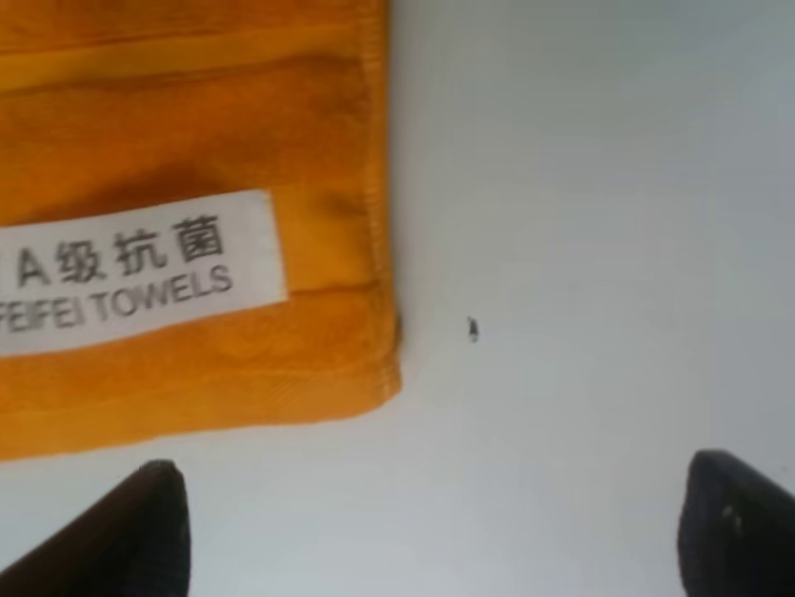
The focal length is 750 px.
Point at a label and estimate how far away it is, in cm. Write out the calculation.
Pixel: (126, 266)
Edge pixels: (126, 211), (145, 331)
Size in pixels = sqrt((145 - 126)^2 + (331 - 211)^2) = 121 px
Actual size: about 3.0 cm
Depth = focal length * actual size / size in pixels = 750 * 3.0 / 121 = 18.6 cm
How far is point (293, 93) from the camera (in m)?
0.179
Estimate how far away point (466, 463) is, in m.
0.211
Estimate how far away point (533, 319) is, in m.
0.202
